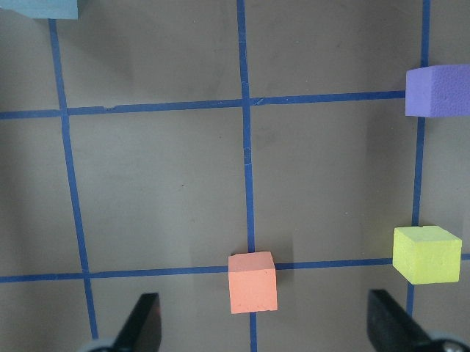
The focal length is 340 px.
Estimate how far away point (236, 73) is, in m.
0.443
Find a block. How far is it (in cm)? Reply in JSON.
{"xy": [252, 271], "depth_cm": 43.2}
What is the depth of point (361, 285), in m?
0.501
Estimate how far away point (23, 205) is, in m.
0.476
